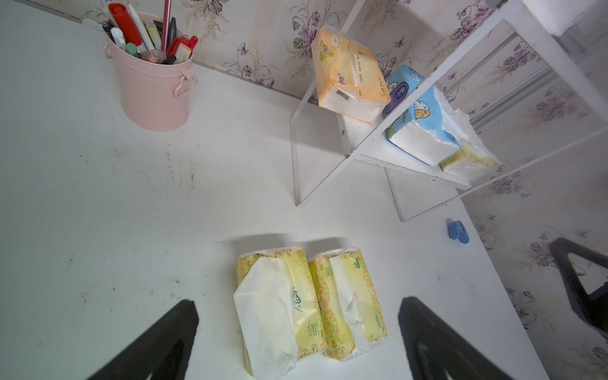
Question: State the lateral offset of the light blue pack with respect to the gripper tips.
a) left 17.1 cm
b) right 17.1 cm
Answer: b

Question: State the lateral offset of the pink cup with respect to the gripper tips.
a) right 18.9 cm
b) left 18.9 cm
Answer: b

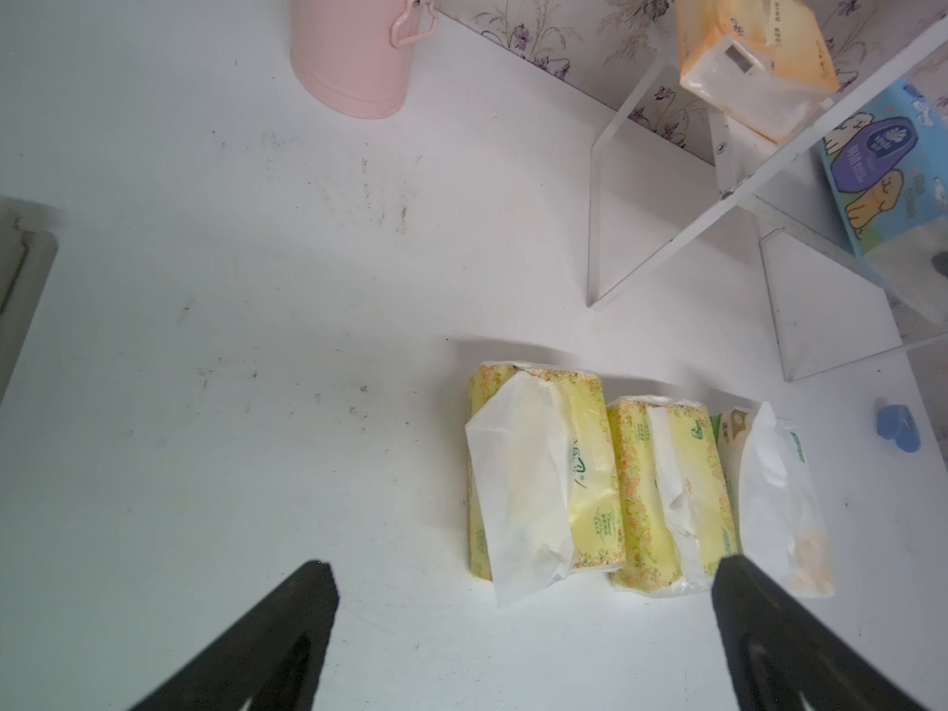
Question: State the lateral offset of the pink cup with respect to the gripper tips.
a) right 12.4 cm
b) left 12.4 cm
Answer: b

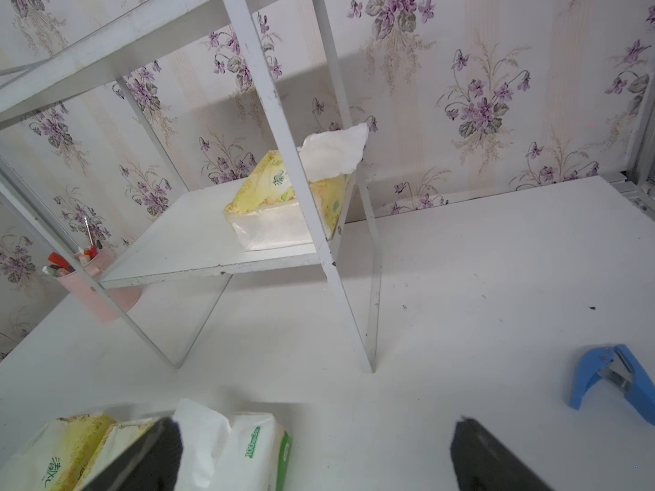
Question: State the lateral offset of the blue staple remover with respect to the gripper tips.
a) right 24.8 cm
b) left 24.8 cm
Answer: a

